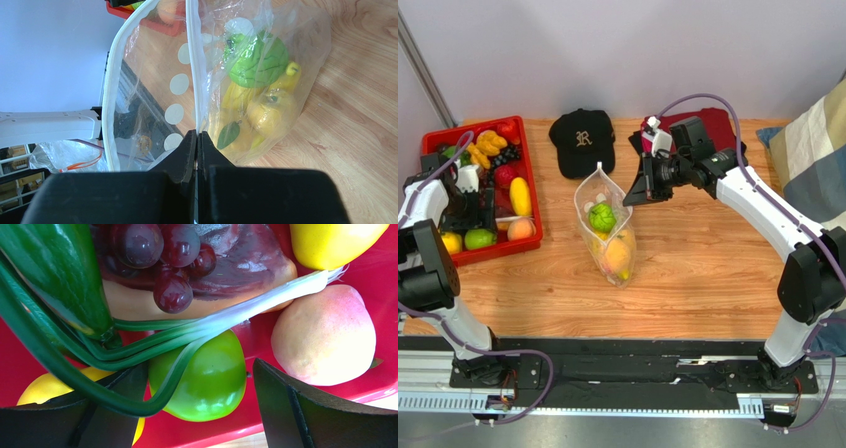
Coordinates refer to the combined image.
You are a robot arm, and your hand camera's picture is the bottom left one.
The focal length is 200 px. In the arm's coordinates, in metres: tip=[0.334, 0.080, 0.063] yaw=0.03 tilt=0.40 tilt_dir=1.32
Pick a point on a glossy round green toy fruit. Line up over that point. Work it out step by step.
Glossy round green toy fruit: at (205, 382)
Going straight down, the gripper lands at: (200, 363)
Gap right in the picture: about 0.000 m
Gap up in the picture: about 0.001 m
Picture right, in the arm's axes = (cos(yaw), sin(yaw)) = (cos(0.03), sin(0.03)) = (1.000, 0.030)
Picture up, in the arm's axes = (-sin(yaw), cos(yaw)) = (-0.030, 1.000)
Move = gap right * picture right + gap up * picture up = 0.000 * (1.000, 0.030) + 0.001 * (-0.030, 1.000) = (0.000, 0.001) m
New position = tip + move = (0.334, 0.080) + (0.000, 0.001) = (0.334, 0.081) m
Length of the move = sqrt(0.000^2 + 0.001^2) = 0.001 m
Already lined up (within 0.02 m)? 0.001 < 0.02, so yes
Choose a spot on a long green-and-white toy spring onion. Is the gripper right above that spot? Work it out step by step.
Long green-and-white toy spring onion: at (210, 326)
Going straight down, the gripper lands at: (200, 363)
Gap right in the picture: about 0.004 m
Gap up in the picture: about 0.034 m
Picture right, in the arm's axes = (cos(yaw), sin(yaw)) = (cos(0.03), sin(0.03)) = (1.000, 0.030)
Picture up, in the arm's axes = (-sin(yaw), cos(yaw)) = (-0.030, 1.000)
Move = gap right * picture right + gap up * picture up = 0.004 * (1.000, 0.030) + 0.034 * (-0.030, 1.000) = (0.003, 0.034) m
New position = tip + move = (0.334, 0.080) + (0.003, 0.034) = (0.337, 0.114) m
Length of the move = sqrt(0.003^2 + 0.034^2) = 0.034 m
Lined up (within 0.02 m)? 0.034 >= 0.02, so no
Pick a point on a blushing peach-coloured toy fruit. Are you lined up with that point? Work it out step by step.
Blushing peach-coloured toy fruit: at (324, 336)
Going straight down, the gripper lands at: (200, 363)
Gap right in the picture: about 0.084 m
Gap up in the picture: about 0.024 m
Picture right, in the arm's axes = (cos(yaw), sin(yaw)) = (cos(0.03), sin(0.03)) = (1.000, 0.030)
Picture up, in the arm's axes = (-sin(yaw), cos(yaw)) = (-0.030, 1.000)
Move = gap right * picture right + gap up * picture up = 0.084 * (1.000, 0.030) + 0.024 * (-0.030, 1.000) = (0.083, 0.027) m
New position = tip + move = (0.334, 0.080) + (0.083, 0.027) = (0.417, 0.107) m
Length of the move = sqrt(0.083^2 + 0.027^2) = 0.087 m
Lined up (within 0.02 m)? 0.087 >= 0.02, so no
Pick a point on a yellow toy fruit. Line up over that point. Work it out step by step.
Yellow toy fruit: at (46, 387)
Going straight down, the gripper lands at: (200, 363)
Gap right in the picture: about -0.103 m
Gap up in the picture: about -0.005 m
Picture right, in the arm's axes = (cos(yaw), sin(yaw)) = (cos(0.03), sin(0.03)) = (1.000, 0.030)
Picture up, in the arm's axes = (-sin(yaw), cos(yaw)) = (-0.030, 1.000)
Move = gap right * picture right + gap up * picture up = -0.103 * (1.000, 0.030) + (-0.005) * (-0.030, 1.000) = (-0.103, -0.008) m
New position = tip + move = (0.334, 0.080) + (-0.103, -0.008) = (0.231, 0.072) m
Length of the move = sqrt((-0.103)^2 + (-0.008)^2) = 0.103 m
Already lined up (within 0.02 m)? 0.103 >= 0.02, so no
